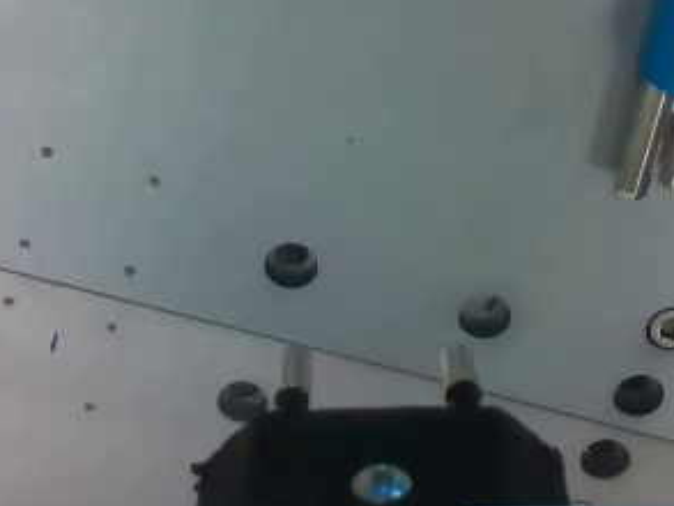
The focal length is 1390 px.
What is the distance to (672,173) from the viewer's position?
440 millimetres

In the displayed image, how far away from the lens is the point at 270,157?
45.4cm

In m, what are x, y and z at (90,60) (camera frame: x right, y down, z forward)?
(-0.077, -0.060, 0.436)

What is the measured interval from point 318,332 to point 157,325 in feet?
0.18

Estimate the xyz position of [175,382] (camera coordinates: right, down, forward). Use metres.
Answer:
(-0.057, 0.045, 0.498)

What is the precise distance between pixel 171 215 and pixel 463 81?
10.6cm

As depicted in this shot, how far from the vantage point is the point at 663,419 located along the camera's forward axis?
0.51 metres

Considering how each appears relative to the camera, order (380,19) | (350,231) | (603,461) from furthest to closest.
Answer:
1. (603,461)
2. (350,231)
3. (380,19)

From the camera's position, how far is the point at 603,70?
0.44m

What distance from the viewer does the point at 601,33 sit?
0.43m

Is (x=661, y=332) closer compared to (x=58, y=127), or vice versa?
(x=58, y=127)

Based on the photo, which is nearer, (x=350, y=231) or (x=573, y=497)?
(x=350, y=231)

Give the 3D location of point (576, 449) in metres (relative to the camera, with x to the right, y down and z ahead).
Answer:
(0.086, 0.071, 0.513)

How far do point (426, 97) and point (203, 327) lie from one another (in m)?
0.12

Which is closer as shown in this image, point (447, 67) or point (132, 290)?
point (447, 67)

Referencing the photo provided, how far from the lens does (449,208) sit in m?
0.46

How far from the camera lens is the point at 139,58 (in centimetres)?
43.6

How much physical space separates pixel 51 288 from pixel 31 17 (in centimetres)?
9.8

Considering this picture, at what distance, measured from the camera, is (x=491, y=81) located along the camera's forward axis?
1.442 feet

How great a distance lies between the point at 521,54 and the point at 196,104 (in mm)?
104

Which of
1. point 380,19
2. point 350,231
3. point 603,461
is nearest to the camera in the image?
point 380,19

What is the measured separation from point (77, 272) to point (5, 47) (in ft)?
0.27

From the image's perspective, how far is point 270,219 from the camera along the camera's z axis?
1.526ft
